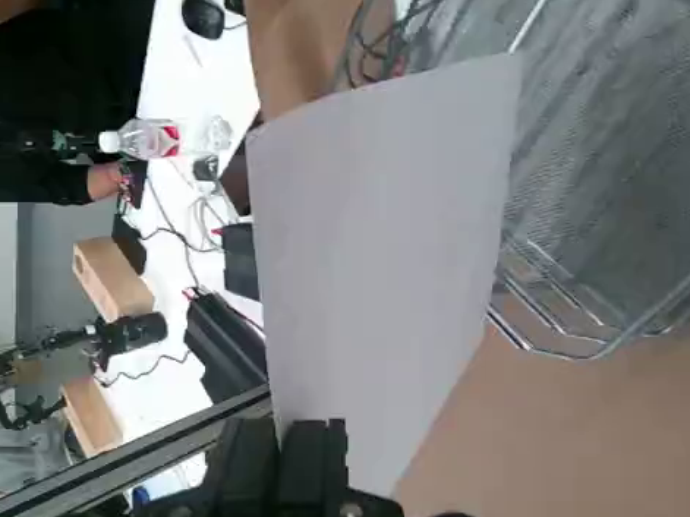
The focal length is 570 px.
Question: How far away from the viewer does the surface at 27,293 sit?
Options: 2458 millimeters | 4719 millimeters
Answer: 4719 millimeters

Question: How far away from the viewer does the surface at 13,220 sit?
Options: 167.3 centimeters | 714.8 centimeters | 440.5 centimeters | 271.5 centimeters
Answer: 440.5 centimeters

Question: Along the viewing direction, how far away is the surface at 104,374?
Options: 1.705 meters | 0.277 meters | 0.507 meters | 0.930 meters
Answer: 1.705 meters

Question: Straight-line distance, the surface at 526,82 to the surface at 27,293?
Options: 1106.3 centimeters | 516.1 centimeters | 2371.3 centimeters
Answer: 516.1 centimeters

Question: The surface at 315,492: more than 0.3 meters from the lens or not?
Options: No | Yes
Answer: No

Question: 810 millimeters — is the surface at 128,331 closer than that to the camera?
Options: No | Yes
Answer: No

